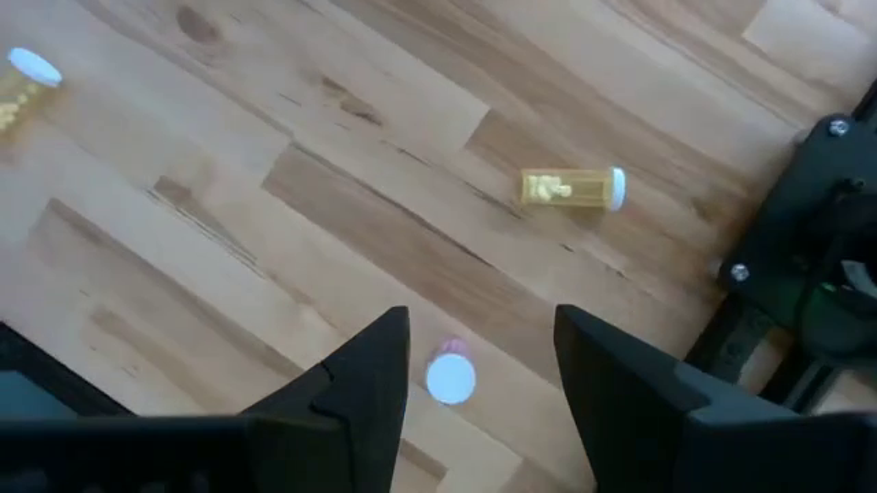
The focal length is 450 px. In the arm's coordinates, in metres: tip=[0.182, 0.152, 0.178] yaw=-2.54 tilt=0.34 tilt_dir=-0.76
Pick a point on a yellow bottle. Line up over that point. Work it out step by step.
Yellow bottle: pixel (573, 188)
Where the gripper would land: (483, 267)
Error right in the image ≈ 0.060 m
Error up in the image ≈ 0.054 m
Image right, in the arm's axes = (cos(yaw), sin(yaw)) = (cos(-2.54), sin(-2.54)) = (-0.824, -0.566)
Image up, in the arm's axes = (-sin(yaw), cos(yaw)) = (0.566, -0.824)
Move = error right × image right + error up × image up = 0.060 × (-0.824, -0.566) + 0.054 × (0.566, -0.824) = (-0.019, -0.078) m
Target = tip + move = (0.182, 0.152) + (-0.019, -0.078) = (0.163, 0.074) m
Length of the move = √((-0.019)² + (-0.078)²) = 0.080 m
Already lined up (within 0.02 m)? 0.080 ≥ 0.02, so no
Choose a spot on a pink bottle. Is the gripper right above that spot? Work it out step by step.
Pink bottle: pixel (450, 377)
Where the gripper would land: (483, 267)
Error right in the image ≈ -0.019 m
Error up in the image ≈ -0.055 m
Image right, in the arm's axes = (cos(yaw), sin(yaw)) = (cos(-2.54), sin(-2.54)) = (-0.824, -0.566)
Image up, in the arm's axes = (-sin(yaw), cos(yaw)) = (0.566, -0.824)
Move = error right × image right + error up × image up = -0.019 × (-0.824, -0.566) + (-0.055) × (0.566, -0.824) = (-0.015, 0.056) m
Target = tip + move = (0.182, 0.152) + (-0.015, 0.056) = (0.167, 0.208) m
Length of the move = √((-0.015)² + 0.056²) = 0.058 m
Lined up (within 0.02 m)? 0.058 ≥ 0.02, so no
